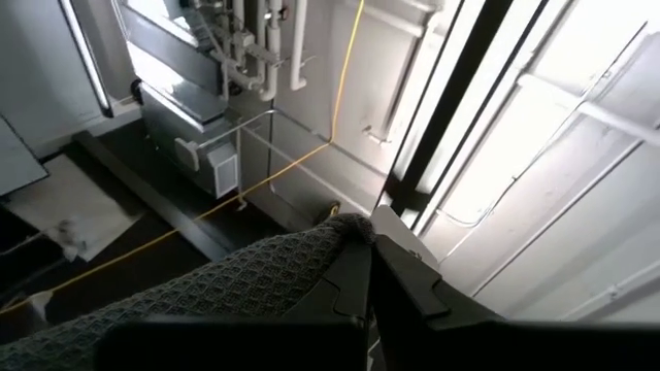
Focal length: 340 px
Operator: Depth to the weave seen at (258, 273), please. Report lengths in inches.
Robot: Roughly 4.1 in.
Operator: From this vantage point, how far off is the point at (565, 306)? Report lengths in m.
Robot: Maybe 1.969 m.
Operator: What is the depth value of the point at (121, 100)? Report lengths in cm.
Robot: I'd say 315.2 cm.
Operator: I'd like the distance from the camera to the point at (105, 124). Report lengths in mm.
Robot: The point at (105, 124) sits about 3335 mm away.
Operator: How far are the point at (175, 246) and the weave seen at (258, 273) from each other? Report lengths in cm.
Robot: 317.9 cm
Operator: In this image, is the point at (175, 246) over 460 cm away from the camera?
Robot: No.
